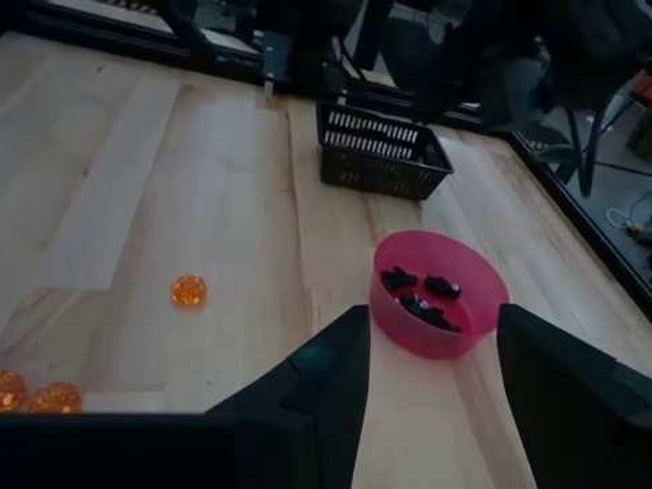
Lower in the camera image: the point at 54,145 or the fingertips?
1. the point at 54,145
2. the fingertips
2
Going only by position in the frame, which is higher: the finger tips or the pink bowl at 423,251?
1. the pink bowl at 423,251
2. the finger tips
1
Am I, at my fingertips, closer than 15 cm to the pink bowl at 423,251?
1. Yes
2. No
2
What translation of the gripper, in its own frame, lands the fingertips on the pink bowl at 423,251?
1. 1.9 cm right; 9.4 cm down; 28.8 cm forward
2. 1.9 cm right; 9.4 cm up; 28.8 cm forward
1
